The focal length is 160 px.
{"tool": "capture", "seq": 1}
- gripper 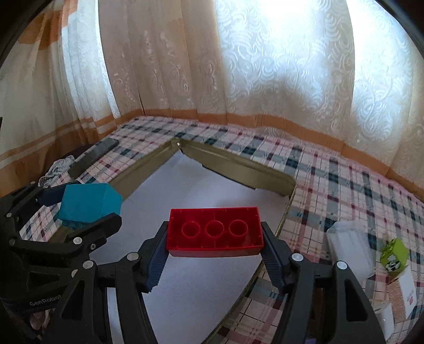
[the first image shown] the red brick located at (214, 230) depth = 105 mm
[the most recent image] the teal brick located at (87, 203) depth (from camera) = 110 mm
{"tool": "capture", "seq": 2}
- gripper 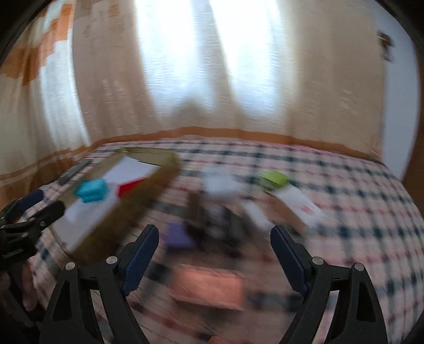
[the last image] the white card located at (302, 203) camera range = 212 mm
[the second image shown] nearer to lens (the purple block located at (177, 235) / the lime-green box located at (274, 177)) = The purple block
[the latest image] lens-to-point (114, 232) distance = 201 mm
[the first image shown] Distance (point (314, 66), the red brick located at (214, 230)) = 314 mm
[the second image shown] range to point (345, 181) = 280 mm
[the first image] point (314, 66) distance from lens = 195 mm
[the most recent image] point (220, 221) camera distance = 195 mm
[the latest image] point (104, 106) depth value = 515 mm
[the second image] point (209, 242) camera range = 180 mm
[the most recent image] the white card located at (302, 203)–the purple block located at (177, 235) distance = 180 mm
